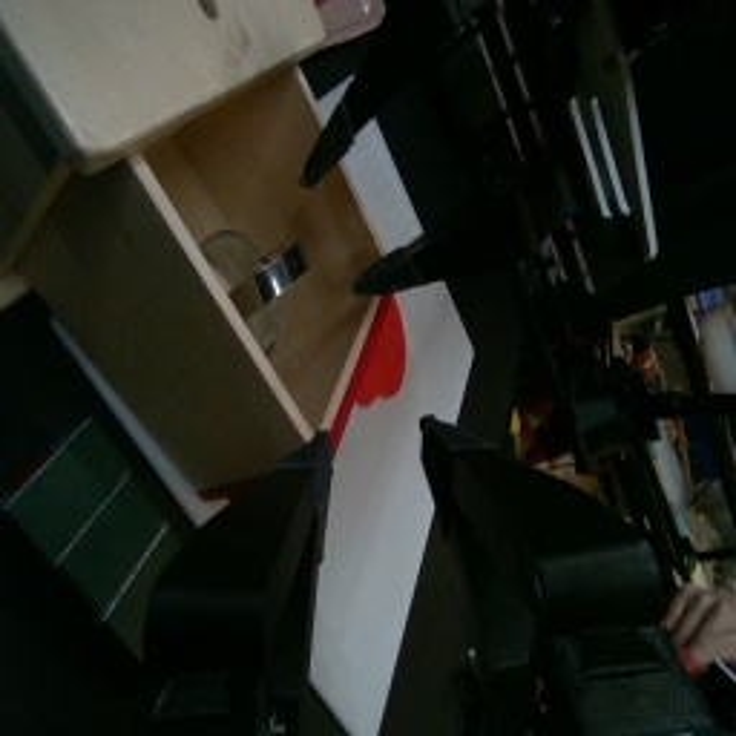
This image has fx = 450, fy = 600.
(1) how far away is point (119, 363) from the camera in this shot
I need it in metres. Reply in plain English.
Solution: The camera sees point (119, 363) at a depth of 0.182 metres.
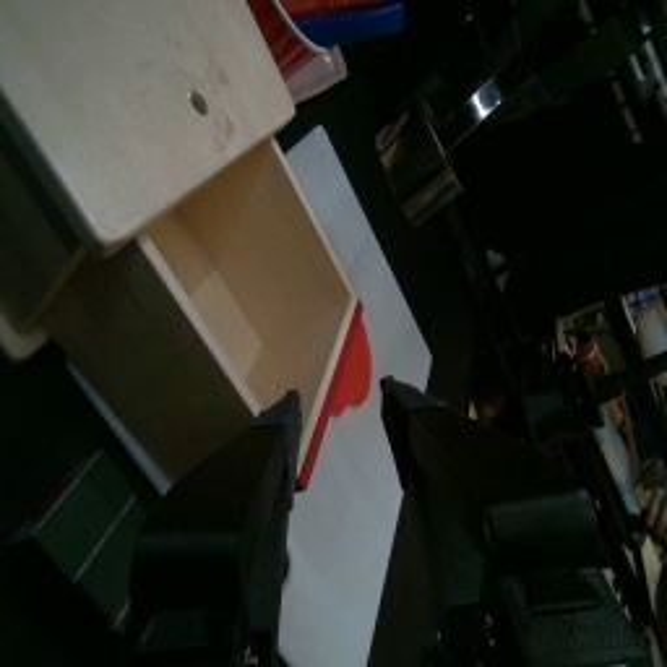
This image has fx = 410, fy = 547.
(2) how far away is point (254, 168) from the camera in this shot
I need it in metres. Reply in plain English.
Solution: The camera sees point (254, 168) at a depth of 0.220 metres.
